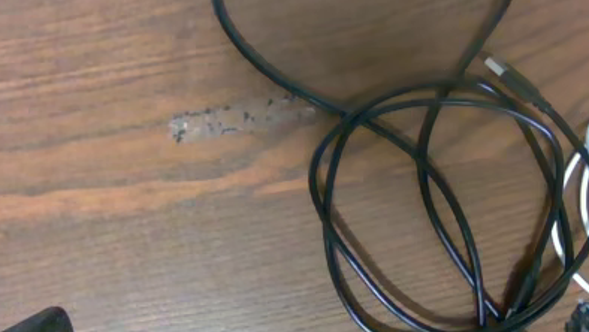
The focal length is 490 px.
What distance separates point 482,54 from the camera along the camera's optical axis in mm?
280

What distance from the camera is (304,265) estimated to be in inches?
10.16

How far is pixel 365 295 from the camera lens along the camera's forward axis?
0.835 feet

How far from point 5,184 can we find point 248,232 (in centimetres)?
13.6

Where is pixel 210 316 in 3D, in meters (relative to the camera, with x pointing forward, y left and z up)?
(0.254, 0.044, -0.079)

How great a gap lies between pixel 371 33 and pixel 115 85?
0.489ft

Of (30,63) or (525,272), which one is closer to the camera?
(525,272)

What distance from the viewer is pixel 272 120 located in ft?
0.899

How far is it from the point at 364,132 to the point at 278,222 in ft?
0.226

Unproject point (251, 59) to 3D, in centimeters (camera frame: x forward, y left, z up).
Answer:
(27.9, 2.4, 6.0)

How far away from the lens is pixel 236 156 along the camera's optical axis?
27.0 cm

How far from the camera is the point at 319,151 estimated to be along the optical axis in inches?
10.45

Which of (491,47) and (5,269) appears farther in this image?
(491,47)

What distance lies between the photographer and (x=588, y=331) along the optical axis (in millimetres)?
85

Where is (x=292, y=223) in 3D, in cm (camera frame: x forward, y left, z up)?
(26.2, 0.1, -3.1)

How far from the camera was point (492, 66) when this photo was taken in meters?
0.269

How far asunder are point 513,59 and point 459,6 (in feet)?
0.144

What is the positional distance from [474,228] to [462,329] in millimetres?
55

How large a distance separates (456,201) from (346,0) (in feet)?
0.435

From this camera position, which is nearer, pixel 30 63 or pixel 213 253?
pixel 213 253

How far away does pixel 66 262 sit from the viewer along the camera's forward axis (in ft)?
0.855
